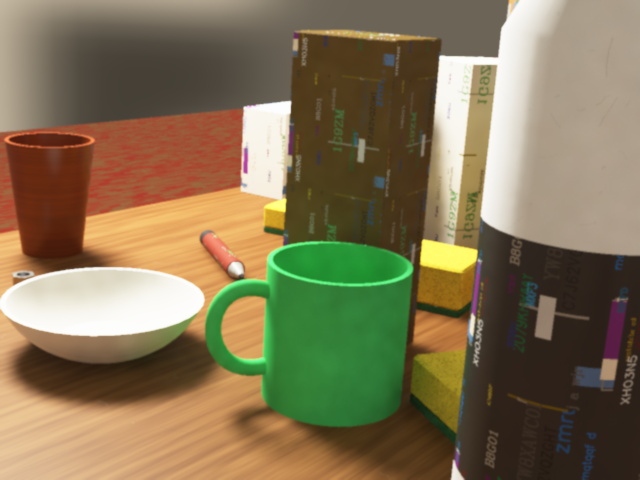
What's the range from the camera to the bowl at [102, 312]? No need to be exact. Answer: Roughly 65cm
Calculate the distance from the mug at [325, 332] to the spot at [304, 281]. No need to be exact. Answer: Roughly 3cm
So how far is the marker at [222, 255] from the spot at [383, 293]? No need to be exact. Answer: Roughly 30cm
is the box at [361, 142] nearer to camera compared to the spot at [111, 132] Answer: Yes
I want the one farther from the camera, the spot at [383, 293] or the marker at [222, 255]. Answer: The marker at [222, 255]
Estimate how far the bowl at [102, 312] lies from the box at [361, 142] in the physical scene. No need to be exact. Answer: Roughly 23cm
